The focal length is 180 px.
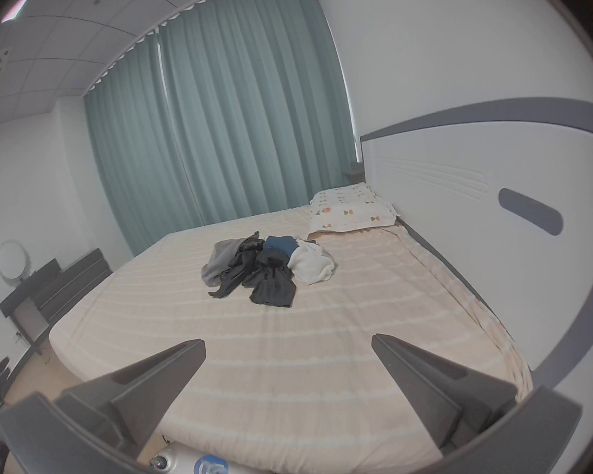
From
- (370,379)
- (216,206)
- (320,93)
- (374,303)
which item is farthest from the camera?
(216,206)

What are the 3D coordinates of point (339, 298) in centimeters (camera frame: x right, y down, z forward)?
(12.0, 16.8, 48.1)

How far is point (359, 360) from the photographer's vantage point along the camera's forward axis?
0.306m

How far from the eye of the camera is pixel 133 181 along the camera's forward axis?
1.764m

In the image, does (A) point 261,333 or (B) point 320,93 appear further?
(B) point 320,93

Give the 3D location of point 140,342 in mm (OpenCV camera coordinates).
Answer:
(-505, 337, 407)

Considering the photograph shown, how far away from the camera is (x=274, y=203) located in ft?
5.872

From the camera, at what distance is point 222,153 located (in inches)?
63.36

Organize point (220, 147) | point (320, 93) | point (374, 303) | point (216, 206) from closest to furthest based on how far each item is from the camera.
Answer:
point (374, 303)
point (320, 93)
point (220, 147)
point (216, 206)

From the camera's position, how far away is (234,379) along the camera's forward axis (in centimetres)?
30.4

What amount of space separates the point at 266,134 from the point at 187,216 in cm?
126.9

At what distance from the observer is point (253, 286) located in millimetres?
595

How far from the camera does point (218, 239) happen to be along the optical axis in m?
1.138

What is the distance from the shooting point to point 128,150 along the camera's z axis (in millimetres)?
1597

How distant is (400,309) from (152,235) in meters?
2.801

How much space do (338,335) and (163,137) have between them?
2325 millimetres

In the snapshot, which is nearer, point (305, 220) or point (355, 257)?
point (355, 257)

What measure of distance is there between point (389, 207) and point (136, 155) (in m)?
2.638

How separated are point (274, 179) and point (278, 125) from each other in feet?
1.640

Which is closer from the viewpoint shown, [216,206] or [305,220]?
[305,220]

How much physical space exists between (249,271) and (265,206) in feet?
4.072

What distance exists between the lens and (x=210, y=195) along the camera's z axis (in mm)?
1793

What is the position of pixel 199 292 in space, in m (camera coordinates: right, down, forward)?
(-0.375, 0.212, 0.624)
